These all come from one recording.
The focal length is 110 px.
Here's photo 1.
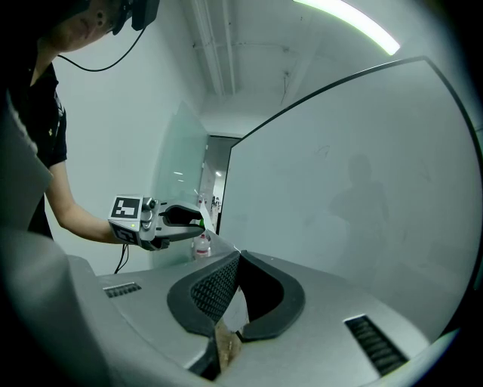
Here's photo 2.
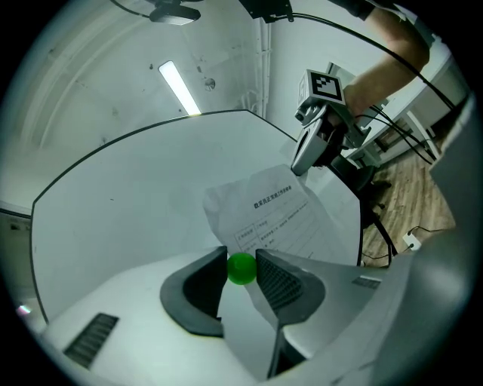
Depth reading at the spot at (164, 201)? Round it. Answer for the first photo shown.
24 cm
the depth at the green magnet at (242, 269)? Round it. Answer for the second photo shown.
10 cm
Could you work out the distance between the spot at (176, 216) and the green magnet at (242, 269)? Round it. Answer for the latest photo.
16 cm
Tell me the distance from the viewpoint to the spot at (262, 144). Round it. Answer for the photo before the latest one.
54 cm
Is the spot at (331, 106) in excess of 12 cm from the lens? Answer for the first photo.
yes
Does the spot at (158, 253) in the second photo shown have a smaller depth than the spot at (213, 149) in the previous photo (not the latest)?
yes
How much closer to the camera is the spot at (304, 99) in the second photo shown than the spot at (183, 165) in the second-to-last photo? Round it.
127 cm
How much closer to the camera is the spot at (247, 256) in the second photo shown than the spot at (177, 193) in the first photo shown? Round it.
129 cm
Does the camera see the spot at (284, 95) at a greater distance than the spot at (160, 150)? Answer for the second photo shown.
yes
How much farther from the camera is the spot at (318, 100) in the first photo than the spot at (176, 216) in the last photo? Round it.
9 cm
